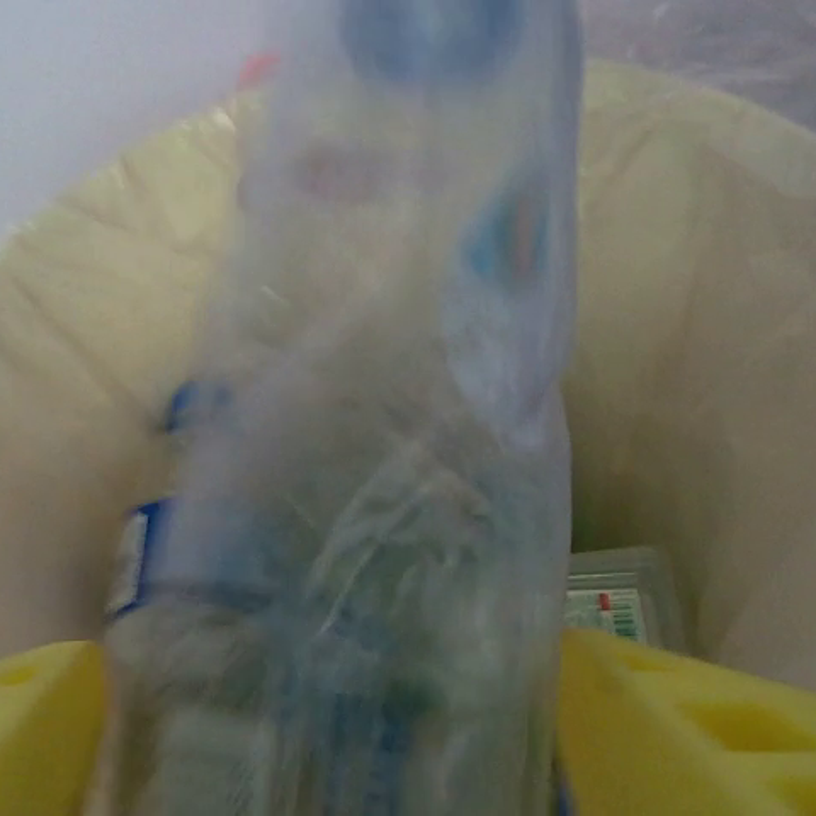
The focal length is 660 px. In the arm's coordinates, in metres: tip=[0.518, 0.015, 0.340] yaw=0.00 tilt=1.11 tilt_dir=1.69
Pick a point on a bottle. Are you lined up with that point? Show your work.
Bottle: pixel (347, 621)
Going straight down, the gripper lands at: (334, 680)
Offset right in the image ~ 0.003 m
Offset up in the image ~ 0.008 m
Image right, in the arm's axes = (cos(yaw), sin(yaw)) = (cos(0.00), sin(0.00)) = (1.000, 0.000)
Image up, in the arm's axes = (-sin(yaw), cos(yaw)) = (0.000, 1.000)
Move = offset right * image right + offset up * image up = 0.003 * (1.000, 0.000) + 0.008 * (0.000, 1.000) = (0.003, 0.008) m
Goal = tip + move = (0.518, 0.015) + (0.003, 0.008) = (0.521, 0.023) m
Distance to move = sqrt(0.003**2 + 0.008**2) = 0.009 m
Lined up (within 0.02 m)? 0.009 < 0.02, so yes
